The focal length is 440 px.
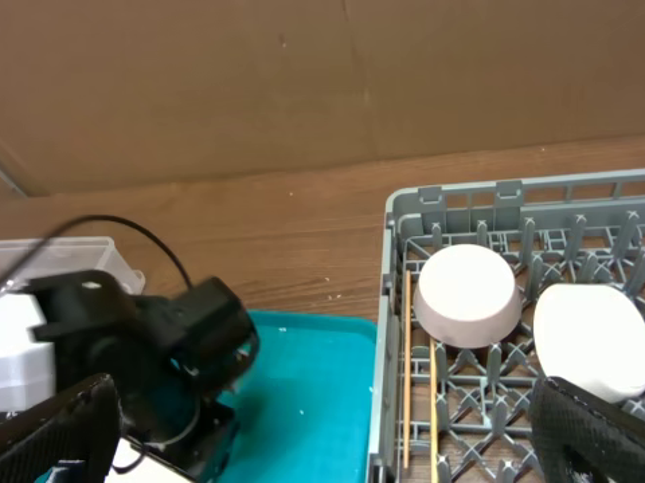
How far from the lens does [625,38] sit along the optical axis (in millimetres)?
558

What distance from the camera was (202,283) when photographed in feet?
1.205

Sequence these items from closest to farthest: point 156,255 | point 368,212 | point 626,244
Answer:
point 626,244 → point 368,212 → point 156,255

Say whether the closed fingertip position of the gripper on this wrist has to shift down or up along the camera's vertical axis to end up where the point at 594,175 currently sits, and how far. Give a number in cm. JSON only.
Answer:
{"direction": "up", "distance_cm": 11.2}

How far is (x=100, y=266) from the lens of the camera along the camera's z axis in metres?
0.628

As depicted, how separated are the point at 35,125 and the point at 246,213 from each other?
0.469 m

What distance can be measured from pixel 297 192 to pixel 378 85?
229 millimetres

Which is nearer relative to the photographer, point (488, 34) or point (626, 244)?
point (626, 244)

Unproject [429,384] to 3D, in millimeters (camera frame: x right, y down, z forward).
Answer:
(120, 160, 487)

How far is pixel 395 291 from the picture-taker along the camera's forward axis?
0.533 metres

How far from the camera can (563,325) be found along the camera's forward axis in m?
0.383

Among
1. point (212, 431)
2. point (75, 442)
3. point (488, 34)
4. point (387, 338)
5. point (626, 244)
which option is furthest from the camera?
point (488, 34)

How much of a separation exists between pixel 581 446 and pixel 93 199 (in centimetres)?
102.9

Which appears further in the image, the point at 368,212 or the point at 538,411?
the point at 368,212

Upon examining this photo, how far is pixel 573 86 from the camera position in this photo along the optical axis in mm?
616

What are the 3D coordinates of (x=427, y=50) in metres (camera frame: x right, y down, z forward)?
(0.149, -0.269, 0.609)

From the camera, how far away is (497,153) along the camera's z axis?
70.9cm

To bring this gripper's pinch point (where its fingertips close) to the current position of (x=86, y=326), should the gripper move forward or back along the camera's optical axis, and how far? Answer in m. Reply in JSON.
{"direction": "forward", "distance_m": 0.175}

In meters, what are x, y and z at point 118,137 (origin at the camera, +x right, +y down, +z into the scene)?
(-0.390, -0.200, 0.834)

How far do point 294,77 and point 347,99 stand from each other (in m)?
0.089

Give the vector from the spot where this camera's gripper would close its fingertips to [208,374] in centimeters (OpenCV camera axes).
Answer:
(-9.3, 7.5, 26.1)

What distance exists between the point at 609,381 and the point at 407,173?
1.477 feet

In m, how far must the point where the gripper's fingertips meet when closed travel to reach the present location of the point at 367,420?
0.427

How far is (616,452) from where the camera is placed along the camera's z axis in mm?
69

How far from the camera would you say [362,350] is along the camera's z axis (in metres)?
0.541

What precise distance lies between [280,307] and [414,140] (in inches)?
14.11

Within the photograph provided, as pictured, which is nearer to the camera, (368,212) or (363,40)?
(363,40)
